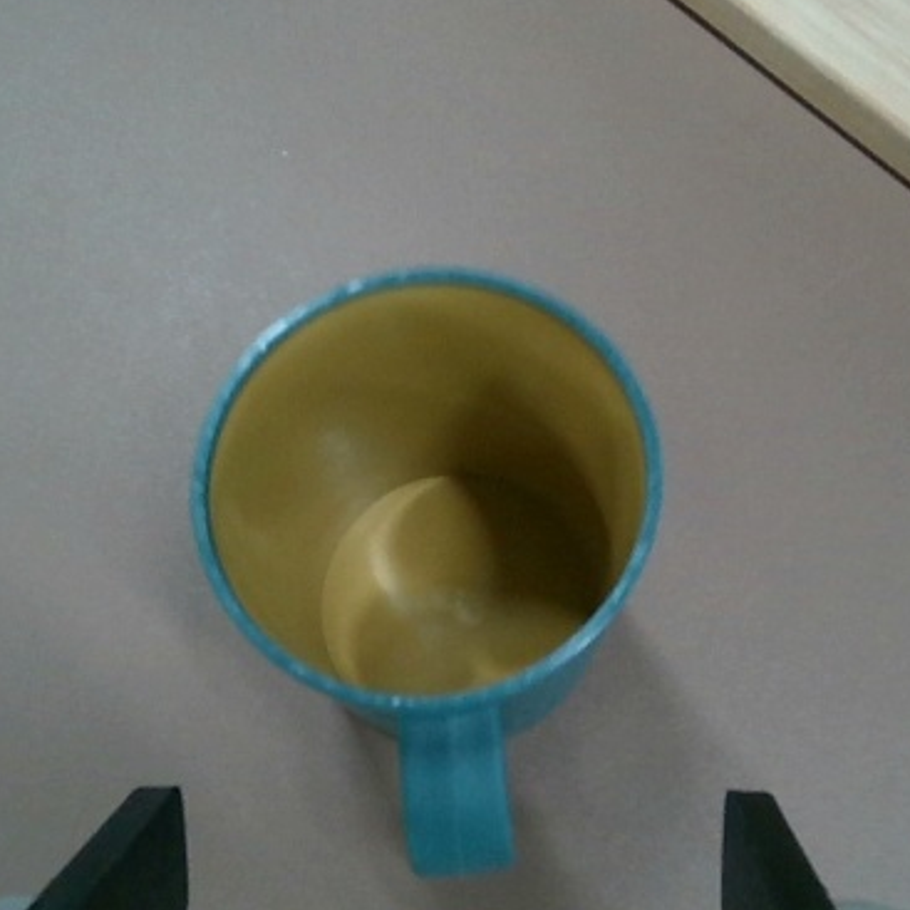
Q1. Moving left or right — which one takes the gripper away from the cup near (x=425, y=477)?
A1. right

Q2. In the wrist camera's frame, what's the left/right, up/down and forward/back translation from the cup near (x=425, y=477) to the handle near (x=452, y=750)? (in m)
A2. right by 0.014m / down by 0.046m / back by 0.105m

